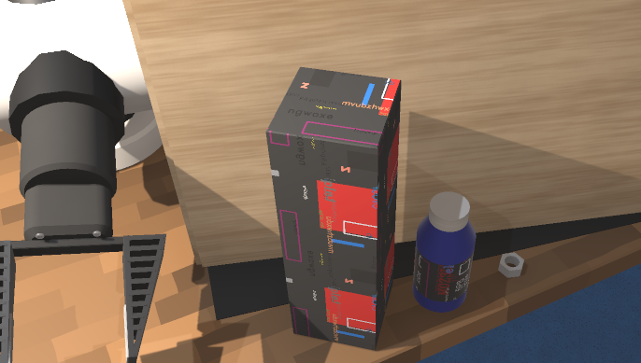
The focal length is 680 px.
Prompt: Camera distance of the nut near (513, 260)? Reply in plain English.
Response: The nut near (513, 260) lies at roughly 60 cm from the camera.

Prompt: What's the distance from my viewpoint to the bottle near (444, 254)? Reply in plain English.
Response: Relative to the camera, the bottle near (444, 254) sits at a depth of 52 cm.

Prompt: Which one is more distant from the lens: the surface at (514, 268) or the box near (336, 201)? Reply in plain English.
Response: Depth comparison of the surface at (514, 268) and the box near (336, 201): the farther is the surface at (514, 268).

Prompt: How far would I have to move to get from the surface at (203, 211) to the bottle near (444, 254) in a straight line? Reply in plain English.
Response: The distance from the surface at (203, 211) to the bottle near (444, 254) is 20 cm.

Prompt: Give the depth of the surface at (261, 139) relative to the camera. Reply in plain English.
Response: In this image, the depth of the surface at (261, 139) is roughly 52 cm.

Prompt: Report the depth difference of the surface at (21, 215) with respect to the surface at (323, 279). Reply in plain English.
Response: The depth of the surface at (21, 215) exceeds that of the surface at (323, 279) by 18 cm.

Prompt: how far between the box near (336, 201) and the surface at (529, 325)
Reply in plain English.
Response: The direct distance between the box near (336, 201) and the surface at (529, 325) works out to 98 cm.

